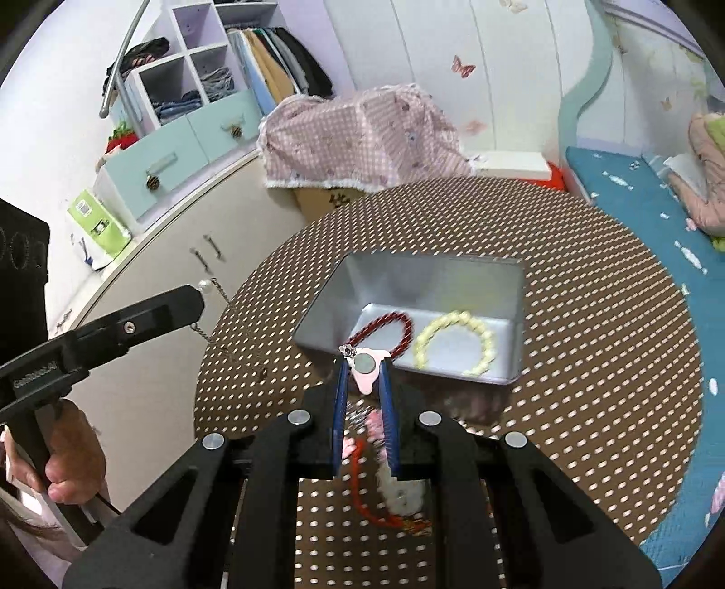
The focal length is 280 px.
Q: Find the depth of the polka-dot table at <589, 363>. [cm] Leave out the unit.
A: 16.5
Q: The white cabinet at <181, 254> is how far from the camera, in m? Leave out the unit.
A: 0.775
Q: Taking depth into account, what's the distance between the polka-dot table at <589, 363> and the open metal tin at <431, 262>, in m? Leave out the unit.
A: 0.159
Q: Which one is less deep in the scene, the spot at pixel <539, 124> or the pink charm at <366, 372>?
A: pink charm at <366, 372>
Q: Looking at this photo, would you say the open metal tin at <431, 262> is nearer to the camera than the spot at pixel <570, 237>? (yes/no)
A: Yes.
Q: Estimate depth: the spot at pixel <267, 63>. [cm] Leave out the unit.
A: 88.9
